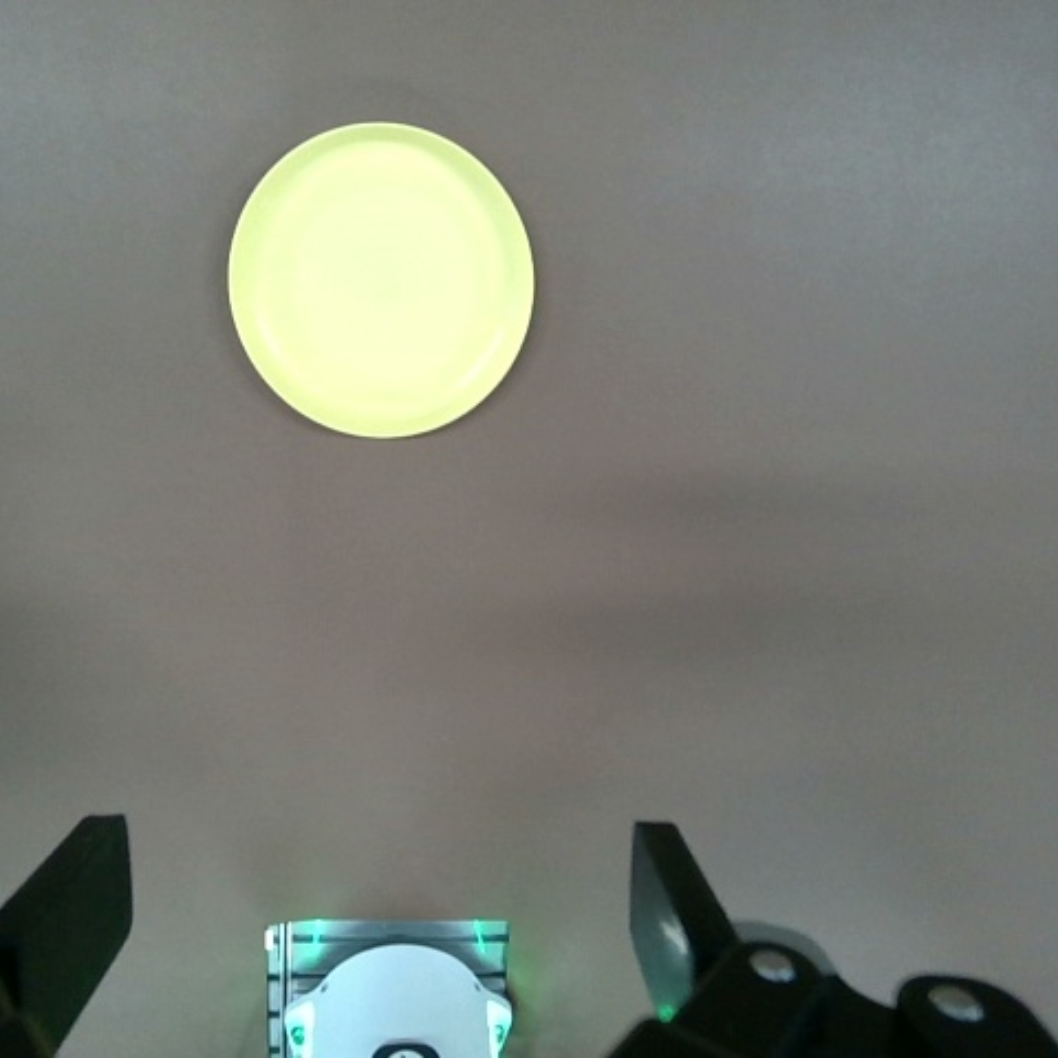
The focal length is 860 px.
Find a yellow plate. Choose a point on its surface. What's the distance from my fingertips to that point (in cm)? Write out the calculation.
Where the fingertips would meet: pixel (390, 843), depth ≈ 16.4 cm
Yellow plate: pixel (380, 252), depth ≈ 52.1 cm
Ahead = object depth - fingertip depth = 52.1 - 16.4 = 35.7 cm
Right of the fingertips ≈ -3.0 cm
Down from the fingertips ≈ -23.1 cm
Total distance = √(ahead² + right² + down²) = √(35.7² + (-3.0)² + (-23.1)²) = 42.6 cm
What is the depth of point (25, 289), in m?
0.517
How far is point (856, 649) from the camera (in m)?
0.630
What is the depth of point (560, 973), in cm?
70.4
